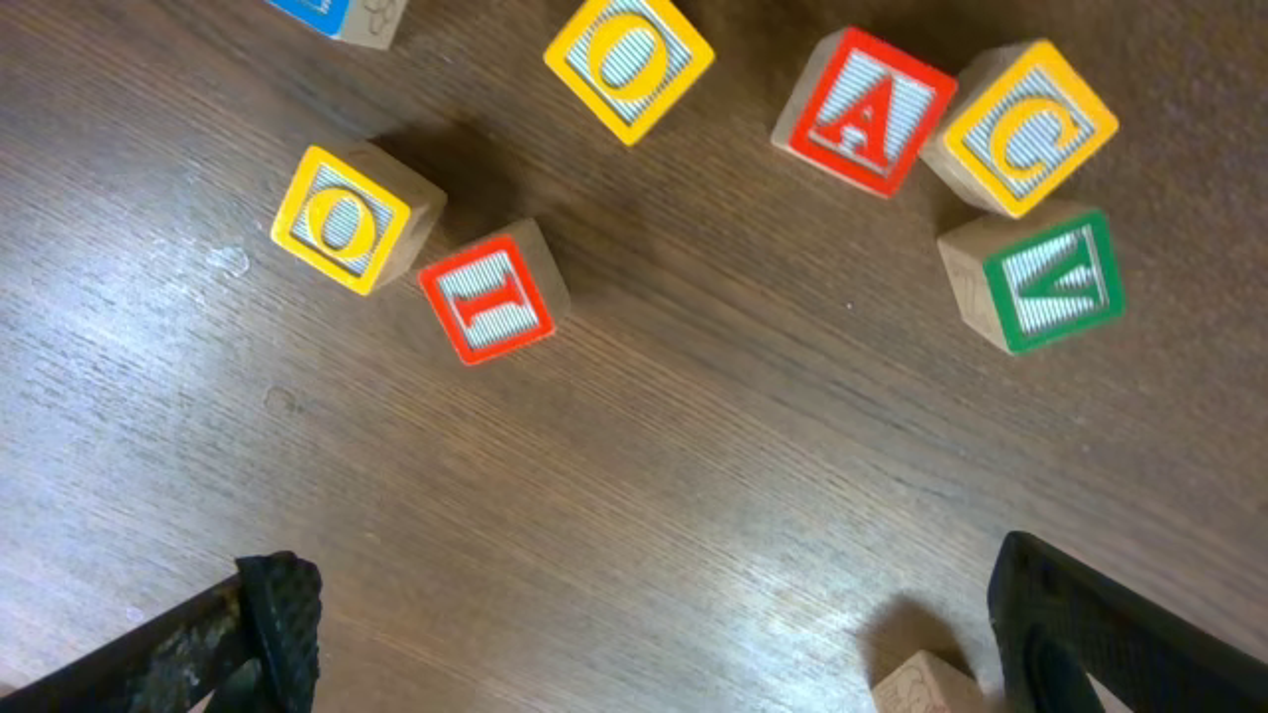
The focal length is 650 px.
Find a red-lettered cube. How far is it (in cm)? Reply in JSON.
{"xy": [496, 288], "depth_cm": 17.5}
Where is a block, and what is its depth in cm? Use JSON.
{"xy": [868, 100], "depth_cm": 15.1}
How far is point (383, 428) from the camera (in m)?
0.227
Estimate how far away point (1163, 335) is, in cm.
19.5
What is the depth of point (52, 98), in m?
0.195
